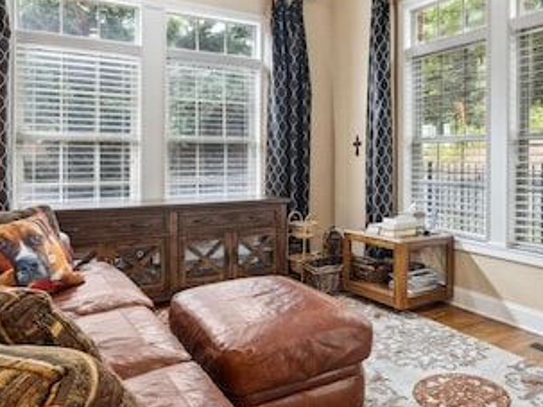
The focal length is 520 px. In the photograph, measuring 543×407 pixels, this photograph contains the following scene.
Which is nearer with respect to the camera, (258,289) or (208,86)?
(258,289)

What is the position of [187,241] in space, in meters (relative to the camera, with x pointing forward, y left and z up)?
(4.10, 0.61, -0.27)

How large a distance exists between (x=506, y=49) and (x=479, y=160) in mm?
814

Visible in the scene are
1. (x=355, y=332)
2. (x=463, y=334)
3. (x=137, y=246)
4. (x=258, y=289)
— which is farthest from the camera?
(x=137, y=246)

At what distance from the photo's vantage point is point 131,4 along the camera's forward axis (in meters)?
4.27

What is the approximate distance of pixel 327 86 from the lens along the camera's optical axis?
16.5ft

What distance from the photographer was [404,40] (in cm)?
413

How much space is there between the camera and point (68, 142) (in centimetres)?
422

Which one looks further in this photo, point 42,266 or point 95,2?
point 95,2

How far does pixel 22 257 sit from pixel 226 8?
2819mm

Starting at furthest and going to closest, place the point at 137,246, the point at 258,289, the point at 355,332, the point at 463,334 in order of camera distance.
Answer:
1. the point at 137,246
2. the point at 463,334
3. the point at 258,289
4. the point at 355,332

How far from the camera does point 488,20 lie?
3321mm

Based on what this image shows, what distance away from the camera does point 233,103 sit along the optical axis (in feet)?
15.5

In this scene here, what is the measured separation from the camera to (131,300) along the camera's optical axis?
8.43 ft

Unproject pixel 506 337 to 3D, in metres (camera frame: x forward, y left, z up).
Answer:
(3.11, -1.47, -0.84)

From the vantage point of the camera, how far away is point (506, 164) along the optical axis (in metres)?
3.30

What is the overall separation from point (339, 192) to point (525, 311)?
224 centimetres

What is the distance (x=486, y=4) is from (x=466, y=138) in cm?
96

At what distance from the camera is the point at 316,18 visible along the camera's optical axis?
495 cm

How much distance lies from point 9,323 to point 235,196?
357 cm

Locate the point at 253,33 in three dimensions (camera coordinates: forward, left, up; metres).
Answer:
(4.74, 0.15, 1.58)

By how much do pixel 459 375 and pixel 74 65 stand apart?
3.50 metres
